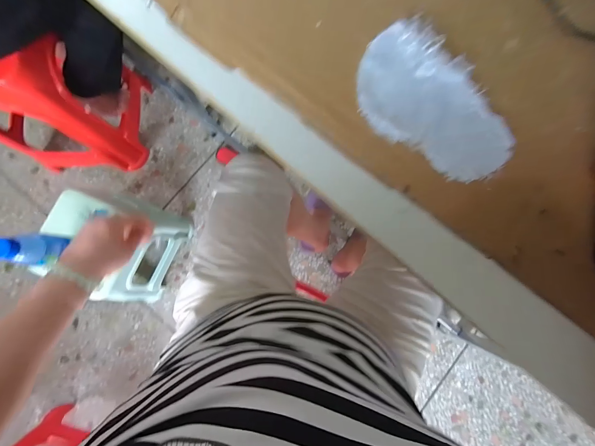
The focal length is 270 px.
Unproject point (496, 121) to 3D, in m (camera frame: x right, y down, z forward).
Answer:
(0.161, -0.082, 0.222)

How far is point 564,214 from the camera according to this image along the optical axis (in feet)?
0.727

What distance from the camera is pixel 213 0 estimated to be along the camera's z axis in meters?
0.242

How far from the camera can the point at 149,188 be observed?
3.299 feet

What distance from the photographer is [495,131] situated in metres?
0.221

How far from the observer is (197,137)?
105.8 centimetres

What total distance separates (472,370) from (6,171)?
1794 mm

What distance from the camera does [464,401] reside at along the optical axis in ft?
3.110

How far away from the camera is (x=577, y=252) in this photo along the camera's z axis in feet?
0.724

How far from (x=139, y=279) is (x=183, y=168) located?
0.434 meters

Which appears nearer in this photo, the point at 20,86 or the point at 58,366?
the point at 20,86

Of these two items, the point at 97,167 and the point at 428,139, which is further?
the point at 97,167

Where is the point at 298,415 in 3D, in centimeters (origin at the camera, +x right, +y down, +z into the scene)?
(0.1, 10.4, 14.8)

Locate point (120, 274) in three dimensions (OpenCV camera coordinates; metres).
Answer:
(-0.471, 0.139, 0.730)

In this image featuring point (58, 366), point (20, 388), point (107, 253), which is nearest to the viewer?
point (20, 388)

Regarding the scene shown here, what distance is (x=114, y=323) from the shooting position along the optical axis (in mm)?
952

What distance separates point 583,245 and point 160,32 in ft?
1.310

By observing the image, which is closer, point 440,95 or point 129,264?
point 440,95

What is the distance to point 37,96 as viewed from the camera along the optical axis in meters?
0.668

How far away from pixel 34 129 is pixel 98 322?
77.7 cm

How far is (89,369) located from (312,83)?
1.172m

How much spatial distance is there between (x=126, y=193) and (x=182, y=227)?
0.285 metres

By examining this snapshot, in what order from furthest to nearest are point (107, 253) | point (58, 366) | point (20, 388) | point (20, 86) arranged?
point (58, 366)
point (20, 86)
point (107, 253)
point (20, 388)
